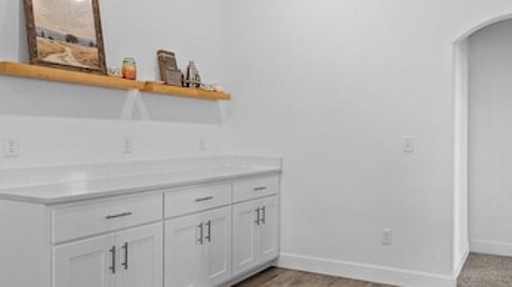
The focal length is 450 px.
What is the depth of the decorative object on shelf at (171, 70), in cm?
363.1
